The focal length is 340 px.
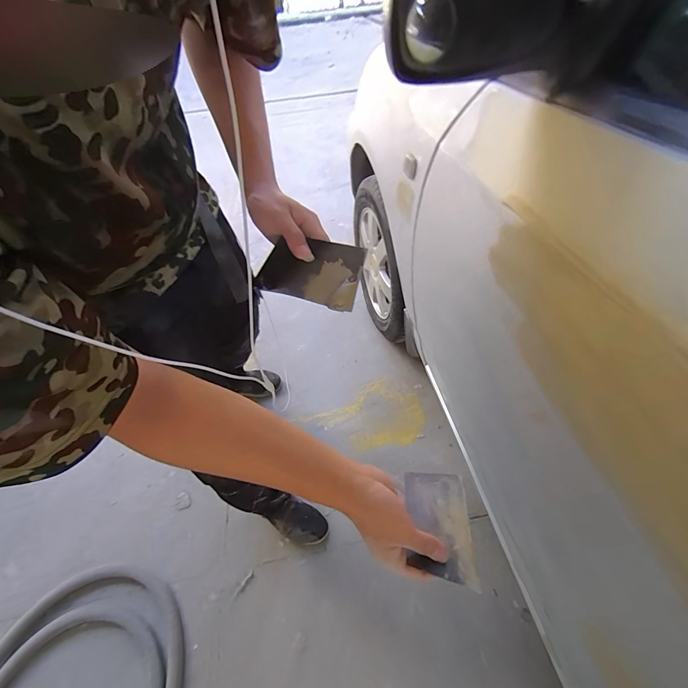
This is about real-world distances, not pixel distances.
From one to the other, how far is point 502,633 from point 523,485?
56.9 centimetres

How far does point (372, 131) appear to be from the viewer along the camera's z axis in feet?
2.837

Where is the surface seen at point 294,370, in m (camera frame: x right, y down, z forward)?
(-0.185, 0.100, 1.262)

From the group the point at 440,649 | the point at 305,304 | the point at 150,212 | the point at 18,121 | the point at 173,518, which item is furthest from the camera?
the point at 305,304

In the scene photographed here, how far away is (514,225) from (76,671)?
52.34 inches

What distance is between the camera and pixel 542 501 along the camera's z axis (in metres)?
0.433

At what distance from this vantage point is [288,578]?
876 mm

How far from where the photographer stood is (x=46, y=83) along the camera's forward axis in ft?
0.542

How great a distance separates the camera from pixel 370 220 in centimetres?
116.3

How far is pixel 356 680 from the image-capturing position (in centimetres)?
74.2

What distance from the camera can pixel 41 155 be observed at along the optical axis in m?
0.181

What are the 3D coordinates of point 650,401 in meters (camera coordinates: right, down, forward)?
(0.248, 0.046, 0.272)

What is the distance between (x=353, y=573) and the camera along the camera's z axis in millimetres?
882

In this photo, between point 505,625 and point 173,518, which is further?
point 173,518

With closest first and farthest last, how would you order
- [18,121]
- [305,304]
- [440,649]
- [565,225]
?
[18,121]
[565,225]
[440,649]
[305,304]

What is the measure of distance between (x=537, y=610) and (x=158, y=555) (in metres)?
0.935

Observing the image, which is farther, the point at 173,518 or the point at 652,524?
the point at 173,518

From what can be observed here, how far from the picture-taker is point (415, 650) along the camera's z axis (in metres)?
0.773

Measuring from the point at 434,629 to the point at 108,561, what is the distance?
890 mm

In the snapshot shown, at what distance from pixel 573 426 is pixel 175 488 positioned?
109.2cm

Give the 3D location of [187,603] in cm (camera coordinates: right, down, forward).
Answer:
(-39.8, 66.0, 85.4)

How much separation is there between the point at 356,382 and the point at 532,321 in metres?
0.906
